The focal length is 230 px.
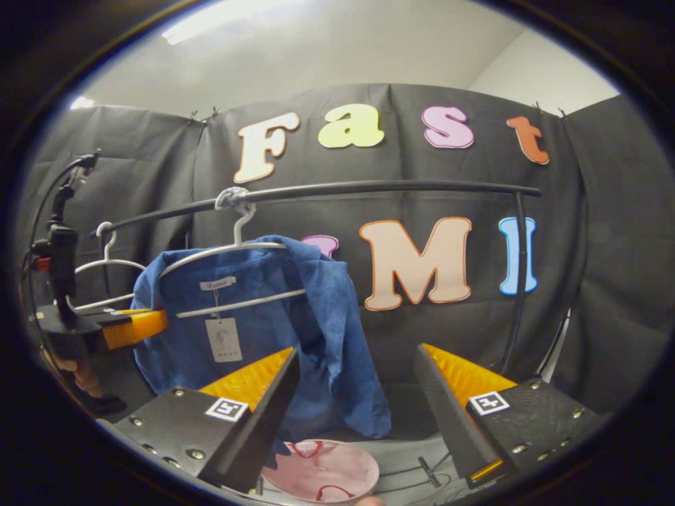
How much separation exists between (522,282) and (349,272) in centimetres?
50.4

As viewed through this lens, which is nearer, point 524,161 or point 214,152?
point 524,161

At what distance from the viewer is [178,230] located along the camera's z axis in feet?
2.419

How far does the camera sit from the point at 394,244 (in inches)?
26.22

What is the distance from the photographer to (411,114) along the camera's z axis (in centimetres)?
68.6

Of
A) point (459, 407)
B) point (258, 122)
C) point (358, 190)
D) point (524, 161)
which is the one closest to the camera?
point (459, 407)

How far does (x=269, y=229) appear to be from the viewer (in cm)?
76.5

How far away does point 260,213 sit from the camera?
775 mm

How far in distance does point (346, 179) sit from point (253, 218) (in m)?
0.369

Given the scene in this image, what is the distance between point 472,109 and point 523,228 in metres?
0.763

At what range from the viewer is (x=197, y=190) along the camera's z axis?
0.831m

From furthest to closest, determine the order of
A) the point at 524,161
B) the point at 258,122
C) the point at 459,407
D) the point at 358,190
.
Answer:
the point at 258,122
the point at 524,161
the point at 358,190
the point at 459,407

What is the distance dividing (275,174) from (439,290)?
2.428ft

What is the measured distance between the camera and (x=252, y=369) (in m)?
0.110

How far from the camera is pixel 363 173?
716 millimetres

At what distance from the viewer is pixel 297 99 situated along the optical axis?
799 millimetres

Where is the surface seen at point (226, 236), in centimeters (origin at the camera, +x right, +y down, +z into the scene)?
(-43.2, -7.4, 79.3)

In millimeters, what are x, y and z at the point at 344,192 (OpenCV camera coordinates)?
(9, -95, 303)

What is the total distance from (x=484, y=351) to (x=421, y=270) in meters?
0.445

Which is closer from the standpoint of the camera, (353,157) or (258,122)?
(353,157)

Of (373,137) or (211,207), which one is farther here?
(373,137)

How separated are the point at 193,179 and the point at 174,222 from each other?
26.8cm

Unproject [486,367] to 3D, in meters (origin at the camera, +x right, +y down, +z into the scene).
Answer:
(0.557, 0.496, 0.607)
